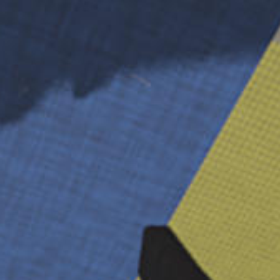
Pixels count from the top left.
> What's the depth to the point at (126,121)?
roughly 27.0 cm
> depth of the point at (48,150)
roughly 26.2 cm
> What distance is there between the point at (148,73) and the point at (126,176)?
roughly 6.9 cm
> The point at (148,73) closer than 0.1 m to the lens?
no
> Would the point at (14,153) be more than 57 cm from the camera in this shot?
no
